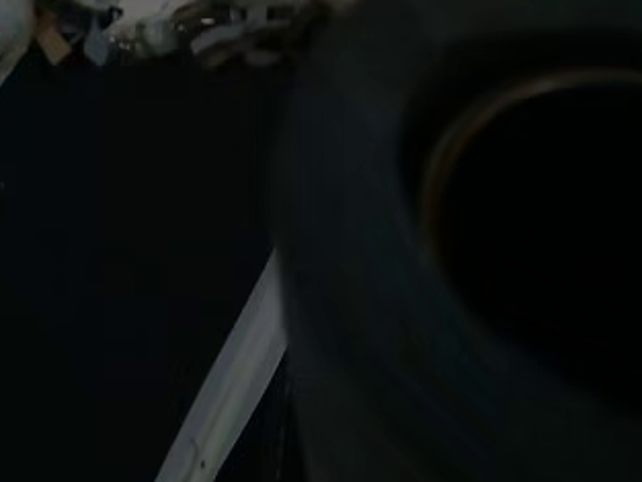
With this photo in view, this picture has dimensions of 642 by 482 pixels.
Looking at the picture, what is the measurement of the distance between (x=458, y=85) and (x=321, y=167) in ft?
0.054

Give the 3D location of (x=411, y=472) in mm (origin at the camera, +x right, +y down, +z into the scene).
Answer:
(7, 19, 69)

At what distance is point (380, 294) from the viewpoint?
0.070 m

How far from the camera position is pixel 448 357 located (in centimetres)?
6.7

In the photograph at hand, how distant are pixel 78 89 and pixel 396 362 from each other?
79.9 centimetres

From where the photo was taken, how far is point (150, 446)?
0.644 metres

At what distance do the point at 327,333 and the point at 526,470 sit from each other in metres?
0.020

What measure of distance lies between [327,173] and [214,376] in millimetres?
594

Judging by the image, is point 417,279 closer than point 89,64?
Yes

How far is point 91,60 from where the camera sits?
2.698ft

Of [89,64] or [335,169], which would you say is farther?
[89,64]

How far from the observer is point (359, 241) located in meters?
0.073

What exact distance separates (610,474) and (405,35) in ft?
0.152

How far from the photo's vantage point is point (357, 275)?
0.072 m

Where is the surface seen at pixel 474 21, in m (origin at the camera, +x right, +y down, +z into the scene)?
(0.016, -0.023, 0.085)

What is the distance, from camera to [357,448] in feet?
0.245

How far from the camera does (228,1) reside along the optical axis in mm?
786

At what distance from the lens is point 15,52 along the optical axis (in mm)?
852

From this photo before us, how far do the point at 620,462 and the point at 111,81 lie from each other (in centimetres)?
79.7

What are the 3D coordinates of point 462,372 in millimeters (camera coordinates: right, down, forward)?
(11, 10, 67)
